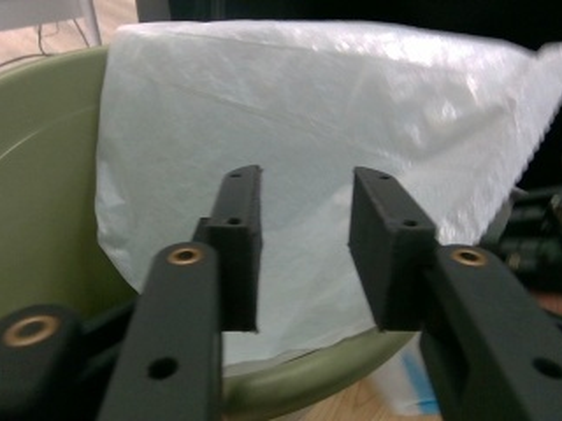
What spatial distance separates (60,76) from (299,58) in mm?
128

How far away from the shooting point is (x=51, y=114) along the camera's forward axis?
8.06 inches

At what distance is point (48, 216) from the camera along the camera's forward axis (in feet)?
0.69

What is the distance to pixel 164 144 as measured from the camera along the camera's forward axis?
19.7 centimetres

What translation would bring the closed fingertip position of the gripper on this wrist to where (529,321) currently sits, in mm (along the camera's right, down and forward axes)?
(33, 22, -50)

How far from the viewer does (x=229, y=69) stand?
18.2 cm

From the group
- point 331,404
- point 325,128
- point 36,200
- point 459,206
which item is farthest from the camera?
point 331,404

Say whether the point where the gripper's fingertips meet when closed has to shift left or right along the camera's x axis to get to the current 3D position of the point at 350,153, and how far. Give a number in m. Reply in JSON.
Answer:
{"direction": "right", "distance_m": 0.025}

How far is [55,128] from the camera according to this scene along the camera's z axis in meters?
0.21

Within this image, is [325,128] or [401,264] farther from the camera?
[325,128]

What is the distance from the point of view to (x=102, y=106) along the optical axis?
0.21 metres

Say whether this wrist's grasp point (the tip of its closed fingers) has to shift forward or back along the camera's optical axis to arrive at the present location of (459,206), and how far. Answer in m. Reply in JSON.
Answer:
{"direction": "forward", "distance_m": 0.035}

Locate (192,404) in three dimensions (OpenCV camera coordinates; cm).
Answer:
(-1.1, 2.3, 4.6)

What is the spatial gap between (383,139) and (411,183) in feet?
0.08

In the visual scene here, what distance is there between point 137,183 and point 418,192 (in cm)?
14.3

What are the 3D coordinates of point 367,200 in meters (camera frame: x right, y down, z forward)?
(0.022, -0.002, 0.096)

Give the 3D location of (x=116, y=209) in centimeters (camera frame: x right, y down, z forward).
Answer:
(-9.1, 0.0, 21.3)

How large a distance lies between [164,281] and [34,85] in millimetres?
178

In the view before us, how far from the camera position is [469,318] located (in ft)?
0.20

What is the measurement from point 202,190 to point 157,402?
15.2cm

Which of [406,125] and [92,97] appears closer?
[406,125]

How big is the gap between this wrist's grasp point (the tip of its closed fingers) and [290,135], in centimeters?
7.5

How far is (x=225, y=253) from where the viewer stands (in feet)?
0.27

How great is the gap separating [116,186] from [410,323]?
0.18 m

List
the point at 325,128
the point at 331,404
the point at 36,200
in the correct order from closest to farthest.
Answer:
the point at 325,128, the point at 36,200, the point at 331,404

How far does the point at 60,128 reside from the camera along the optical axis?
21.1 centimetres

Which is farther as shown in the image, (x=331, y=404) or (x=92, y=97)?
(x=331, y=404)
